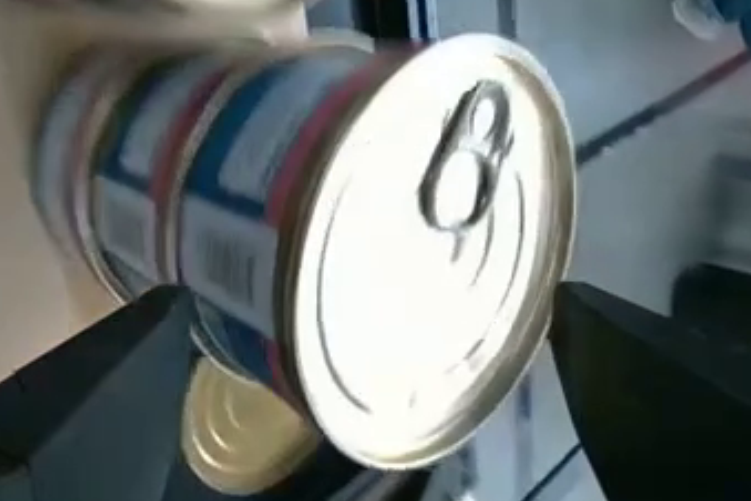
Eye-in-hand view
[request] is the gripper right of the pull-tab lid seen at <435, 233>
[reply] nope
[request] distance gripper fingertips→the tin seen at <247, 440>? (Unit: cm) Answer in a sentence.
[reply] Right now, the tin seen at <247, 440> is 22.0 cm from the gripper tips.
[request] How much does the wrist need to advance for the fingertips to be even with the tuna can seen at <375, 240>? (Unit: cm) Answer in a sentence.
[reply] Measured along the approach axis, the fingertips are short of the tuna can seen at <375, 240> by 2.7 cm.
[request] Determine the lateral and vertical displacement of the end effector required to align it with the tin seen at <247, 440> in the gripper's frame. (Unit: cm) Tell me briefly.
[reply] You'd move 3.9 cm left and 15.2 cm down.
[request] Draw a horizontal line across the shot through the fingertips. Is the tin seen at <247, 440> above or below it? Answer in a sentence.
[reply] The tin seen at <247, 440> appears below the fingertips in the shot.
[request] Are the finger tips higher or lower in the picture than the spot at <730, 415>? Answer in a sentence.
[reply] In the picture, the finger tips appear higher than the spot at <730, 415>.
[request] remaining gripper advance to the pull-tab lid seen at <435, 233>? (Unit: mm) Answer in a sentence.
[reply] The pull-tab lid seen at <435, 233> lies ahead of the gripper tips, along the gripper axis, by 37 mm.
